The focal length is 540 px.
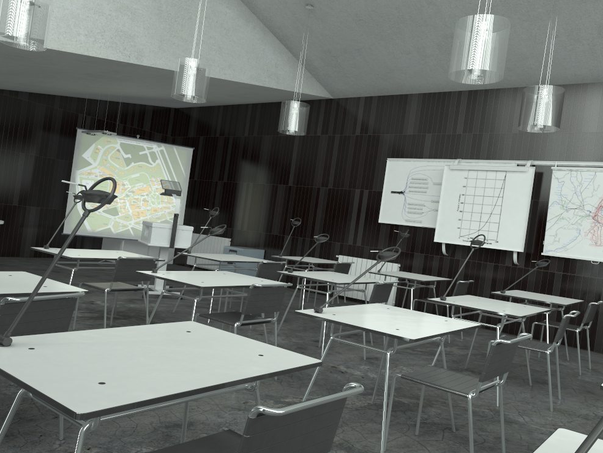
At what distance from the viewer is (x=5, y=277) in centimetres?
287

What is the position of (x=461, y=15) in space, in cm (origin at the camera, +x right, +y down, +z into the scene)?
(185, -244, 626)

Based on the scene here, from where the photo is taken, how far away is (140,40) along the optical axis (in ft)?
20.0

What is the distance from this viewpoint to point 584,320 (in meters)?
5.15

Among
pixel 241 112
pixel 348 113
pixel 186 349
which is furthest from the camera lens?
pixel 241 112

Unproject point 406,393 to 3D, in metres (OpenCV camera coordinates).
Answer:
(0.75, 1.19, 3.90)

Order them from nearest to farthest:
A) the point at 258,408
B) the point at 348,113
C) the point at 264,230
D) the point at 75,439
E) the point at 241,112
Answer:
the point at 258,408 → the point at 75,439 → the point at 348,113 → the point at 264,230 → the point at 241,112

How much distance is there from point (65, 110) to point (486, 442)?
353 inches

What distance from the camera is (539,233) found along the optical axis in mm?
6901

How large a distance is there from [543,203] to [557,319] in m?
1.45

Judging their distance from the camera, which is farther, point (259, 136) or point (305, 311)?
point (259, 136)

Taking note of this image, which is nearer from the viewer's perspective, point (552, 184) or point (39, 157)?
point (552, 184)

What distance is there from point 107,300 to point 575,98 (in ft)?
20.3

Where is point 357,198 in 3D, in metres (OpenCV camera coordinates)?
(0.88, -0.44, 8.58)

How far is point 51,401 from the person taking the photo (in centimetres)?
125

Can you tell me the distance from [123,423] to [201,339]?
1.15m

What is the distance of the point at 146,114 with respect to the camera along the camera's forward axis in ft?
35.9

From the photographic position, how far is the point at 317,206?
904 cm

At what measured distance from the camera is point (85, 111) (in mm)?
9914

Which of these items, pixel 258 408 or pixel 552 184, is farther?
pixel 552 184

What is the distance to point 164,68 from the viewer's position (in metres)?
6.37

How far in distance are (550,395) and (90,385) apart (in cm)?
348

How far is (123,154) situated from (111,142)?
11.2 inches
